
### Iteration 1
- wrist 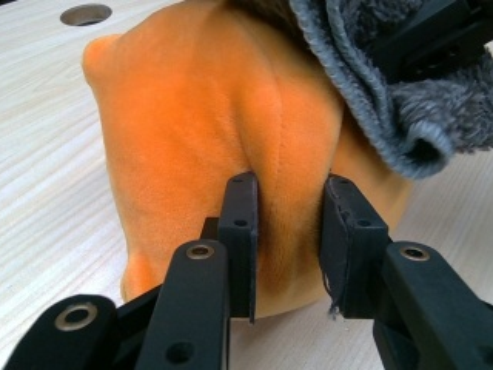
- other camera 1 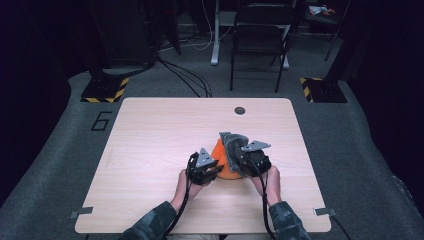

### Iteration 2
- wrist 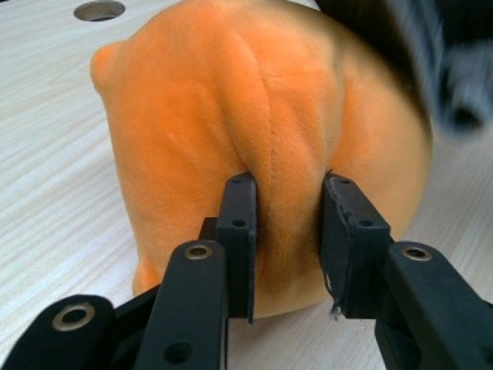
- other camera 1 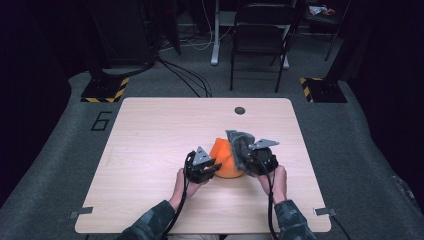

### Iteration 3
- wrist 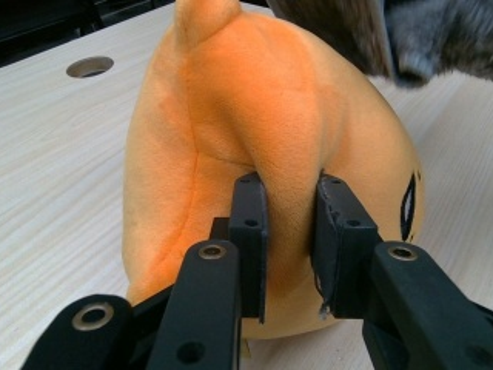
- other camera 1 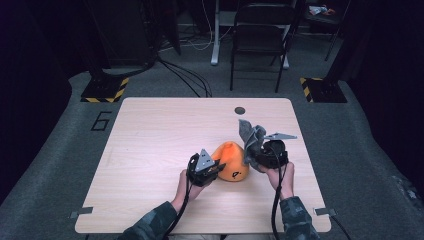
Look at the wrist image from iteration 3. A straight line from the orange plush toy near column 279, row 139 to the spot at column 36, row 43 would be 136.3 cm long.
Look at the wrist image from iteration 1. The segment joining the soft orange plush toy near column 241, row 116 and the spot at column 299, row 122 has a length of 1.7 cm.
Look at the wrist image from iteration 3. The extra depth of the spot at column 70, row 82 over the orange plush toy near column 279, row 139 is 25.6 cm.
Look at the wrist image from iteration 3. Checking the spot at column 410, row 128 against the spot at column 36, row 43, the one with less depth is the spot at column 410, row 128.
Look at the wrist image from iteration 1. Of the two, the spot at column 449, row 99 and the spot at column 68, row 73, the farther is the spot at column 68, row 73.
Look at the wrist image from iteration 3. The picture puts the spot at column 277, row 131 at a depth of 9.4 cm.
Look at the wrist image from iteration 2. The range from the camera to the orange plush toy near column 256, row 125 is 8.8 cm.
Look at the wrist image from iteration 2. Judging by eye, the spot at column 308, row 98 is 8.7 cm from the camera.
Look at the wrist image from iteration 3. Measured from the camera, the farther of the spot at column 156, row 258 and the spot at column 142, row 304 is the spot at column 156, row 258.
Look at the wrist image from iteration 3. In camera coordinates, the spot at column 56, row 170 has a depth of 25.3 cm.
